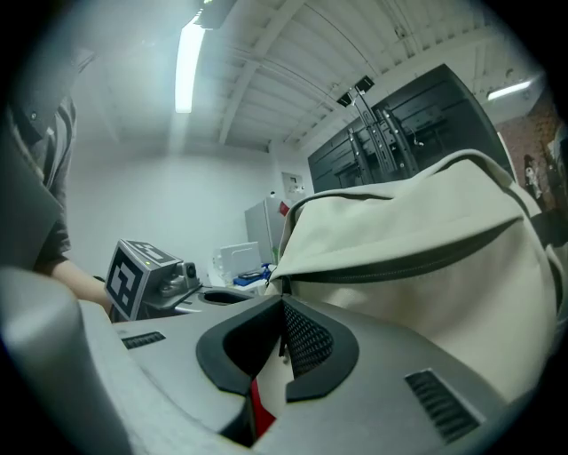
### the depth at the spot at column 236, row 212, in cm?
About 199.0 cm from the camera.

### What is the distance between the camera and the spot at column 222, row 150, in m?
About 2.018 m from the camera.

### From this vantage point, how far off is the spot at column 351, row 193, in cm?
Maybe 17.8 cm.

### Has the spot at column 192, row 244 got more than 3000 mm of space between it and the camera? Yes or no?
no

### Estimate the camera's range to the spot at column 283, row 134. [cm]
238.4 cm or so.

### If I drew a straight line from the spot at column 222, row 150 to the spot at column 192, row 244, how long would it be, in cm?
Around 161.8 cm, point to point.

